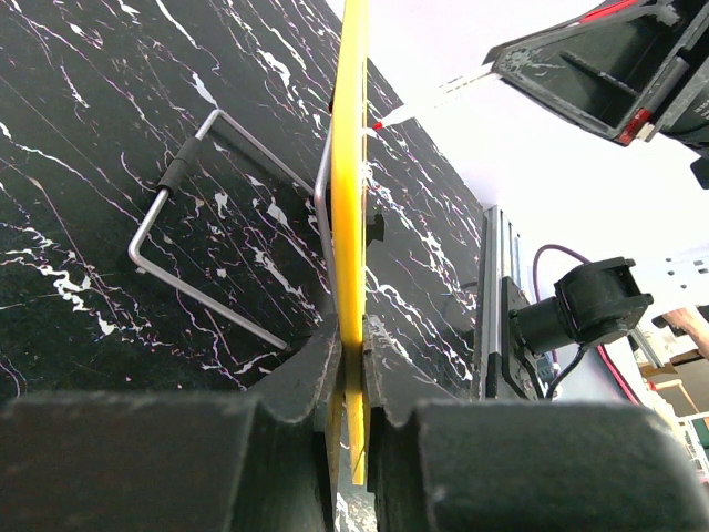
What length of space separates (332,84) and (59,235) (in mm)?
378

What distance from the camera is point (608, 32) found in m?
0.233

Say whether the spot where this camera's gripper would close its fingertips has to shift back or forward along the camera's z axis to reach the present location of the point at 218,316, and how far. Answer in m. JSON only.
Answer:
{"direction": "forward", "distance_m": 0.097}

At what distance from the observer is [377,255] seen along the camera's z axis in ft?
1.333

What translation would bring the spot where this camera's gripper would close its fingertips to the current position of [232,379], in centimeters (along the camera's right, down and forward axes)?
(-6.6, 4.1, 8.6)

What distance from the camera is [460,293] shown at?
20.01 inches

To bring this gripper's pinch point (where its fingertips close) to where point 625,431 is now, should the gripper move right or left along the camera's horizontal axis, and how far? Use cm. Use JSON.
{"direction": "right", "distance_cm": 2.2}

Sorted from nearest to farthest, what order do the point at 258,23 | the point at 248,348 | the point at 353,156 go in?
1. the point at 353,156
2. the point at 248,348
3. the point at 258,23

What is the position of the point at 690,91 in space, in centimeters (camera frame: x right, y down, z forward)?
(18.3, -9.8, 23.3)

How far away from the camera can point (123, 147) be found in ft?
0.815

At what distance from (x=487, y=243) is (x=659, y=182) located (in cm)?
33.1

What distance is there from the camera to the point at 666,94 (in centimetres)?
24.0

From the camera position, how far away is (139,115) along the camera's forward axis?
10.54 inches

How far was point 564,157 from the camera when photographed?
2.372 feet

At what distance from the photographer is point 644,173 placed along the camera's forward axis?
717 millimetres

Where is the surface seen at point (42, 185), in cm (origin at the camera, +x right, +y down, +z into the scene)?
(-15.1, -4.1, 20.5)

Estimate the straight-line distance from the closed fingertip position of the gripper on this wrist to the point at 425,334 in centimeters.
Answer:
27.2

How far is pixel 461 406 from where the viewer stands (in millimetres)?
35

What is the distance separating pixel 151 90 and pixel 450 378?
339mm

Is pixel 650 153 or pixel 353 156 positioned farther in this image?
pixel 650 153

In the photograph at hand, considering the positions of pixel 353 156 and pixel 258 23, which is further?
pixel 258 23

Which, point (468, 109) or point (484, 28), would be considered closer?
point (484, 28)

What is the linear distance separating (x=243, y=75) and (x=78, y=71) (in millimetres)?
149

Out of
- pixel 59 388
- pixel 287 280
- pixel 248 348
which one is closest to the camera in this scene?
pixel 59 388

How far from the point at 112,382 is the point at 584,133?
2.429 feet

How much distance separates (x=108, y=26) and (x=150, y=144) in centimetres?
9.3

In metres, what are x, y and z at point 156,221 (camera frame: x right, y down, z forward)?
(-0.113, -0.028, 0.244)
